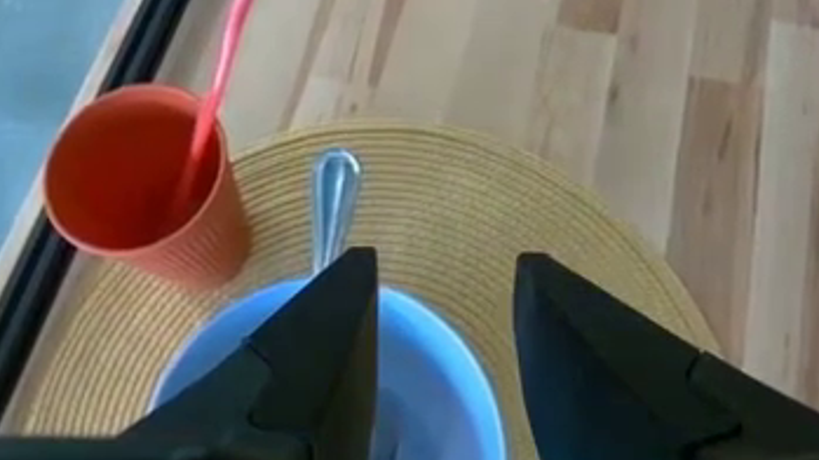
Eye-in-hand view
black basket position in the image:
Not in view.
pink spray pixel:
Not visible.
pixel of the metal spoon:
column 334, row 200
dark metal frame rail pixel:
column 141, row 36
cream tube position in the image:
Not in this picture.
